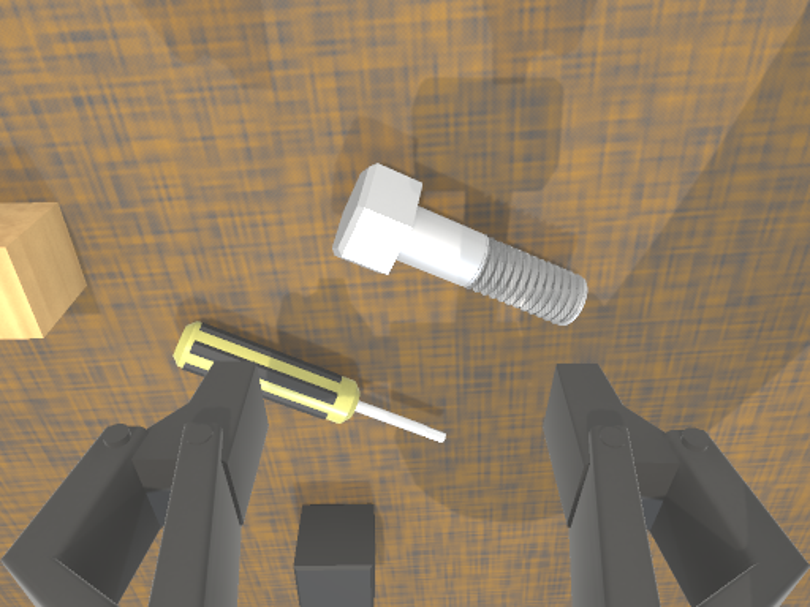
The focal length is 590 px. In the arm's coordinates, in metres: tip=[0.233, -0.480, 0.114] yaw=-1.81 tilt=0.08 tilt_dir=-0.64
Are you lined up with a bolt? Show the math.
Bolt: at (448, 248)
Spot straight below the gripper: (400, 251)
Gap right in the picture ≈ 0.016 m
Gap up in the picture ≈ 0.001 m
Picture right, in the arm's axes = (cos(yaw), sin(yaw)) = (cos(-1.81), sin(-1.81)) = (-0.237, -0.972)
Picture up, in the arm's axes = (-sin(yaw), cos(yaw)) = (0.972, -0.237)
Move = gap right · picture right + gap up · picture up = 0.016 · (-0.237, -0.972) + 0.001 · (0.972, -0.237) = (-0.003, -0.016) m
New position = tip + move = (0.233, -0.480) + (-0.003, -0.016) = (0.230, -0.496) m
Length of the move = √((-0.003)² + (-0.016)²) = 0.016 m
Lined up (within 0.02 m)? 0.016 < 0.02, so yes
